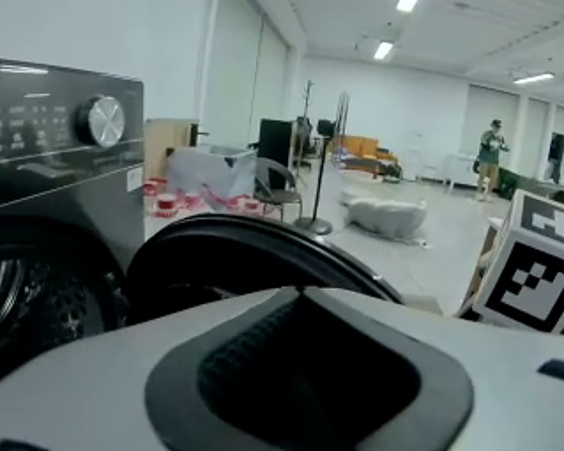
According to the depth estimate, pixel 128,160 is 0.4 meters from the camera.
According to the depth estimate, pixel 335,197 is 3.9 meters from the camera.
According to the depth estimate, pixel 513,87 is 4.2 meters from the camera.
